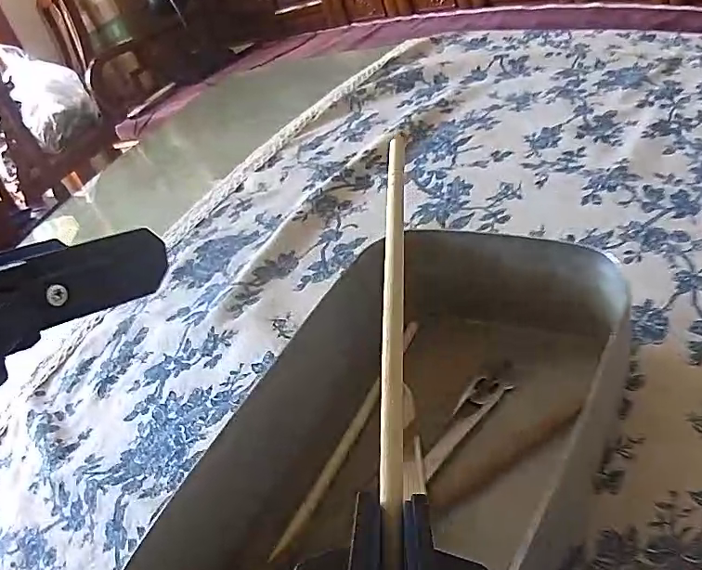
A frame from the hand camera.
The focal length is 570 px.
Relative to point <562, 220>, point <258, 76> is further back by 54.9 centimetres.
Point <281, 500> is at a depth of 23.0 centimetres.
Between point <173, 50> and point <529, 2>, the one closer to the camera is point <529, 2>.
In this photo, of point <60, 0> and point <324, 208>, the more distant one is point <60, 0>.
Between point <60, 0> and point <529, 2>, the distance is 149.6 centimetres.
